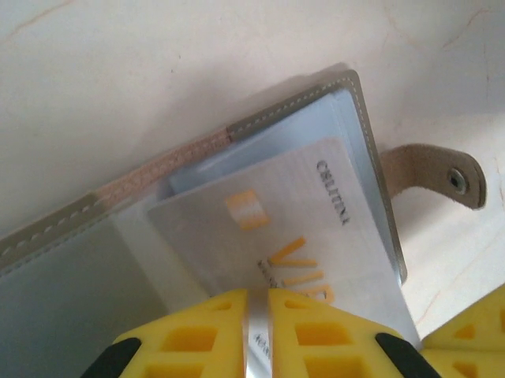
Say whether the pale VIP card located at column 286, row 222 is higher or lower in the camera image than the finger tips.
Higher.
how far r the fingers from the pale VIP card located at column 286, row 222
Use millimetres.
Roughly 30 mm.
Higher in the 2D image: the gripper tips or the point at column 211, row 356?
The gripper tips.
